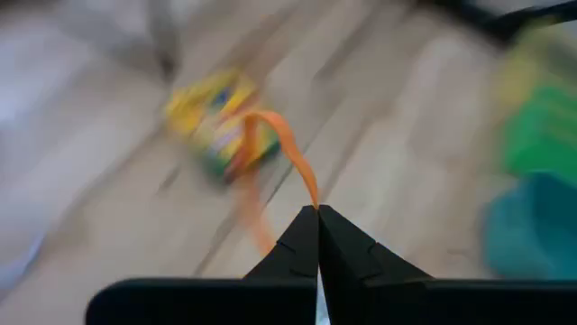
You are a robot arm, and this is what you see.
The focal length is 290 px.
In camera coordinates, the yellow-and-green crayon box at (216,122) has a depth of 10.6 inches.
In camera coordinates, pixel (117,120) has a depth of 10.9 inches.
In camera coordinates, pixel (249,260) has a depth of 9.5 inches.
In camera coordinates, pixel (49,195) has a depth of 9.2 inches.
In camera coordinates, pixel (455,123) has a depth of 14.5 inches.
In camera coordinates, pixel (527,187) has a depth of 11.6 inches.
